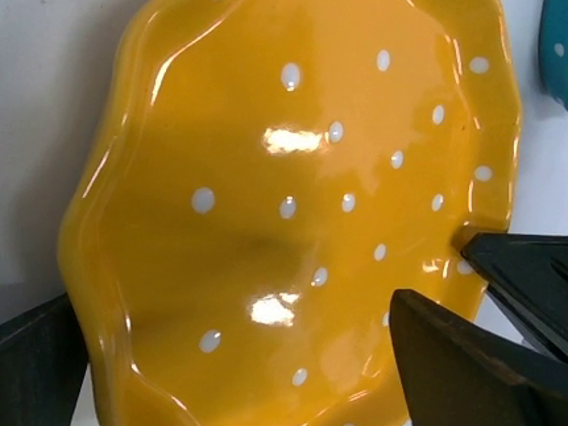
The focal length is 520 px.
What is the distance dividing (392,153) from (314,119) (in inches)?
1.71

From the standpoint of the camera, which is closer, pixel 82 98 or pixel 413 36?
pixel 82 98

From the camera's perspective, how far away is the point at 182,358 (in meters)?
0.158

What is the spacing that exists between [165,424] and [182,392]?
0.040 feet

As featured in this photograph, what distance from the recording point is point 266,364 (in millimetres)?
183

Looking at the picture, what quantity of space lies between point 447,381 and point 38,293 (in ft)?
0.338

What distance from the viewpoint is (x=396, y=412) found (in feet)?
0.713

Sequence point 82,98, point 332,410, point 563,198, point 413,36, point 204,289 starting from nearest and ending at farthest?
1. point 82,98
2. point 204,289
3. point 413,36
4. point 332,410
5. point 563,198

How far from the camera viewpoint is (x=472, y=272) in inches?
9.41

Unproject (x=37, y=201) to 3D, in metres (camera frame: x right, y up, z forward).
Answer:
(-0.061, 0.003, 0.124)

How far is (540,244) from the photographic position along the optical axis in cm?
22.6

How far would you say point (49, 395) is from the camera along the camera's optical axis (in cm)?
11.3

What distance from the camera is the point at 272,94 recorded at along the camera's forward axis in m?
0.153

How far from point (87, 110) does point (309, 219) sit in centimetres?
8.2

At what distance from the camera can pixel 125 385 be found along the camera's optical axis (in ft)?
0.462

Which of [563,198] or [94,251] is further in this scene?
[563,198]

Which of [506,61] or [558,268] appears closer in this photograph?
[506,61]

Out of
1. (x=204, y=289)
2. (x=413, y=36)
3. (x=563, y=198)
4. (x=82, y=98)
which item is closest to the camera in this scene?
(x=82, y=98)

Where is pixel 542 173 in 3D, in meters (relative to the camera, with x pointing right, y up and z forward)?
(0.211, 0.032, 0.431)

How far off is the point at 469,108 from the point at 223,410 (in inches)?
6.05

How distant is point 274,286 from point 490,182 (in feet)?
0.376

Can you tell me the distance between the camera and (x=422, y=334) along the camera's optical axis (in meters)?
0.117

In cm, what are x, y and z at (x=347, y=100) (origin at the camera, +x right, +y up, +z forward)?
(2.1, 3.7, 17.4)
